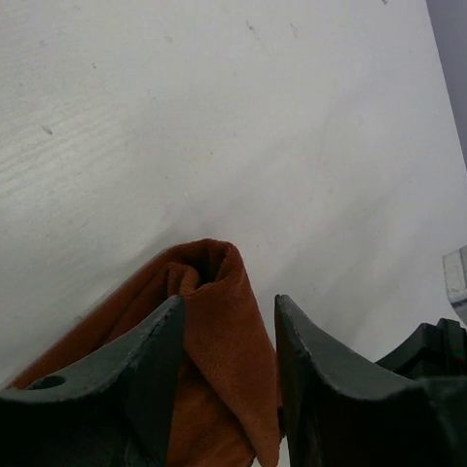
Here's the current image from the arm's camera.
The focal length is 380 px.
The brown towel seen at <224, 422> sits 12.4 cm from the gripper's fingertips.
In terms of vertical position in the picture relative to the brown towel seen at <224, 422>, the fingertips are further up.
